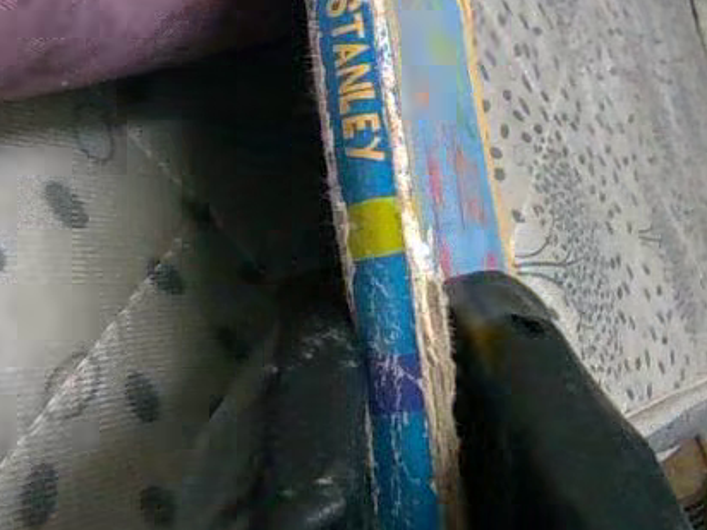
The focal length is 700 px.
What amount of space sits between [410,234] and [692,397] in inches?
13.31

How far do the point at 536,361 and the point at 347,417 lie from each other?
2.0 centimetres

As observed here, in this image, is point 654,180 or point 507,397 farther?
point 654,180

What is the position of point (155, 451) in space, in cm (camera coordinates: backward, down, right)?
(-10.4, 2.8, -3.0)

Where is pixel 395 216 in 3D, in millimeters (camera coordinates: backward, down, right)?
(-72, -5, 4)

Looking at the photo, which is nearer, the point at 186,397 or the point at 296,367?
the point at 296,367

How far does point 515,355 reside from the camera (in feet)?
0.232

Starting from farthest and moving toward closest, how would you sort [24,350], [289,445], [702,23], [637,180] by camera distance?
[702,23]
[637,180]
[24,350]
[289,445]

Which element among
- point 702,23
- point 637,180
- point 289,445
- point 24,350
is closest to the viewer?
point 289,445

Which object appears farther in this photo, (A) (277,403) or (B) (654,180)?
(B) (654,180)

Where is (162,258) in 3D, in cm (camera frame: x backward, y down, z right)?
(-11.4, -0.1, -3.1)

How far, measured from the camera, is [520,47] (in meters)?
0.287

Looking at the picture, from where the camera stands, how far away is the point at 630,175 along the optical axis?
37.6 centimetres

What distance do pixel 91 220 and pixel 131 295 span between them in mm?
13

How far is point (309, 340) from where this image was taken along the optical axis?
0.240 ft

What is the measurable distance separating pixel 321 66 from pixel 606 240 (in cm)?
25.8

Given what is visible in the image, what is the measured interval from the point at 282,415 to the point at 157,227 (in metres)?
0.060

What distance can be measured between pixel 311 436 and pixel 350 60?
4.0 cm

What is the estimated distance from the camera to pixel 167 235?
11.6 cm

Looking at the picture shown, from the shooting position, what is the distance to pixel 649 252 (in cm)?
36.5

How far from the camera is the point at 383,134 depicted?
7.4cm

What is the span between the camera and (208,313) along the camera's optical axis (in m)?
0.119

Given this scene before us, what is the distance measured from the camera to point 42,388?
0.310 feet
